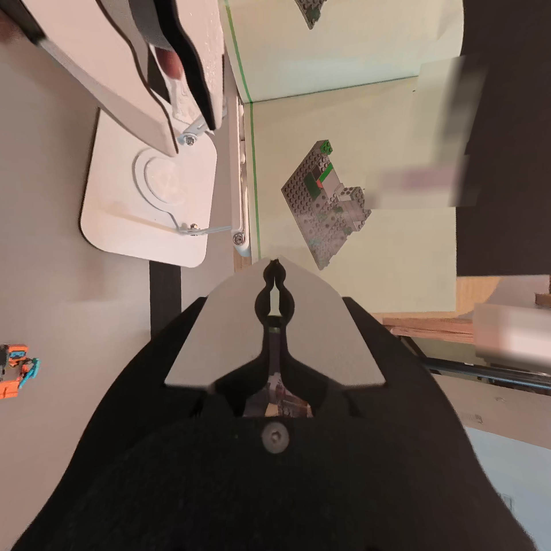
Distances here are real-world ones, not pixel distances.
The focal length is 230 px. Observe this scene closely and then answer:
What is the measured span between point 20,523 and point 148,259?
276 mm

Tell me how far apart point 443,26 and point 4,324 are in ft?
1.415

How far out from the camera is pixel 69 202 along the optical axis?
0.799 ft

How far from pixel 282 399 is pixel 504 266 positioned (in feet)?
0.871

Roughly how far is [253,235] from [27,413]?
0.271m

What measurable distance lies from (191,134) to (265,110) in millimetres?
176

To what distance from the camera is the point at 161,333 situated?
3.13 inches

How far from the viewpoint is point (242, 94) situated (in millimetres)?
199

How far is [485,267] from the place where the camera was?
194mm

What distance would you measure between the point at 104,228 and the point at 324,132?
0.258 meters

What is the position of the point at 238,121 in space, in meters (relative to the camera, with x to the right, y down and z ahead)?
(-0.033, -0.135, 0.203)

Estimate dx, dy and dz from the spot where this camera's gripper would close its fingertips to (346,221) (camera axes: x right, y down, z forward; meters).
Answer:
(0.063, -0.039, 0.061)

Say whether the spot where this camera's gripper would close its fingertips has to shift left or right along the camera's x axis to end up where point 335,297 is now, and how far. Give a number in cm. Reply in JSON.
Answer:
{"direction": "right", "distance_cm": 2.5}

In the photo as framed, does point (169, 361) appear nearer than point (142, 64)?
Yes

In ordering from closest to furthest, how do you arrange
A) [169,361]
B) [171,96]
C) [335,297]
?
[169,361] < [335,297] < [171,96]

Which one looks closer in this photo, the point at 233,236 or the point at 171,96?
the point at 233,236

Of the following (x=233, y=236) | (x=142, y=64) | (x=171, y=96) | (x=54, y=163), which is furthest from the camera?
(x=171, y=96)

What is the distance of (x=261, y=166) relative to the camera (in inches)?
8.27

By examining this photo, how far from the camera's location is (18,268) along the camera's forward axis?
213 millimetres

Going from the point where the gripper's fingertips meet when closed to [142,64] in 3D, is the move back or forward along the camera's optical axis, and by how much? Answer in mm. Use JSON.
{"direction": "forward", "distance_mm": 159}

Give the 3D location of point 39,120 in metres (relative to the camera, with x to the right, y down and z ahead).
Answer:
(-0.229, -0.150, 0.224)

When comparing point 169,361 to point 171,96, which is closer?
point 169,361

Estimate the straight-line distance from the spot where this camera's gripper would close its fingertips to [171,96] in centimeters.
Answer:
34.8

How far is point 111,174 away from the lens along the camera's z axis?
0.272 m

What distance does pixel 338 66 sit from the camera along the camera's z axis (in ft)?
0.601

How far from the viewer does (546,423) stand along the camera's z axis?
3.413 meters

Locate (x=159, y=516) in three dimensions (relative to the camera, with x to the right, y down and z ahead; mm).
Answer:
(-20, 41, 40)
